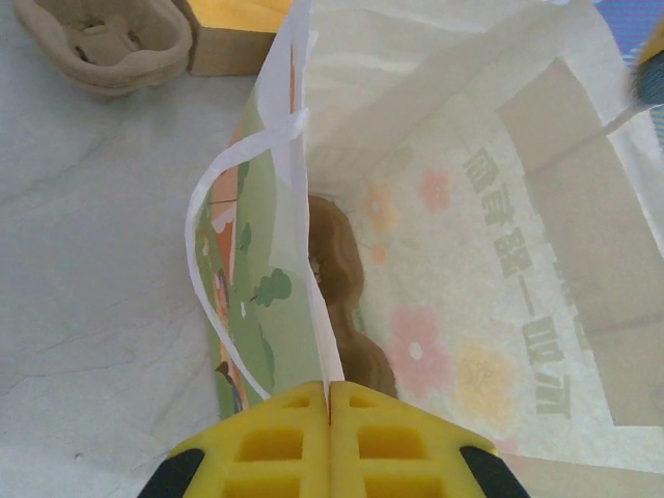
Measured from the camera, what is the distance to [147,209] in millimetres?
324

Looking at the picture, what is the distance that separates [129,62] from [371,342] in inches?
10.62

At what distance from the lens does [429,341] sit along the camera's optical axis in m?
0.26

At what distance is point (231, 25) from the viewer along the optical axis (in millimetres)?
356

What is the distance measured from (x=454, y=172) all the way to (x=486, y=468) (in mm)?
212

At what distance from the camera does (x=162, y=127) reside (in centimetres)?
35.1

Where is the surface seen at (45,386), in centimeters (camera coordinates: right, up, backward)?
(-18.1, -8.8, -26.0)

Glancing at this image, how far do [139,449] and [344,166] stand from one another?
0.24 m

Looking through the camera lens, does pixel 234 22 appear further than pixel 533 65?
Yes

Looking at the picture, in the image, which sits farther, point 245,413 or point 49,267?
point 49,267

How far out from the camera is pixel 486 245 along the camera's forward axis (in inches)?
9.29

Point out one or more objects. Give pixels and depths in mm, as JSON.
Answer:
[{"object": "bag", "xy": [467, 208], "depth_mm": 243}]

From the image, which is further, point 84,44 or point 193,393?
point 84,44

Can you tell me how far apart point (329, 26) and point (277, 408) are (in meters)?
0.15

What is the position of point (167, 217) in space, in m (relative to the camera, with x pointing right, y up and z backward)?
(-0.128, 0.027, -0.328)

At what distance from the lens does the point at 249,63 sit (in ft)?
1.29

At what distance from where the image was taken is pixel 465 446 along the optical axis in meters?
0.06

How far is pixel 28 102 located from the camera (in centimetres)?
31.1
